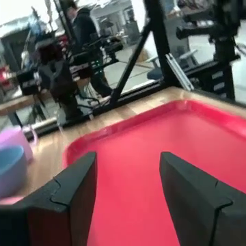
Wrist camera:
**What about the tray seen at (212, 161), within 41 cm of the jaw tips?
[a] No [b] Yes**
b

